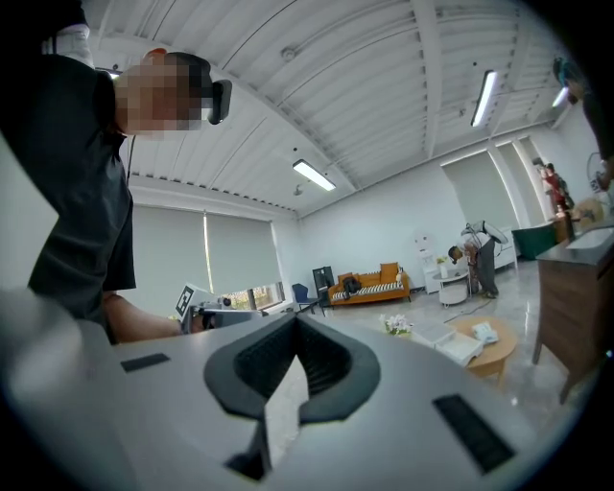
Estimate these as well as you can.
Locate an orange sofa with one point.
x=370, y=284
Is the camera closer to point x=248, y=201 than to point x=326, y=158? Return a boolean.
false
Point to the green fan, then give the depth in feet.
green fan not found
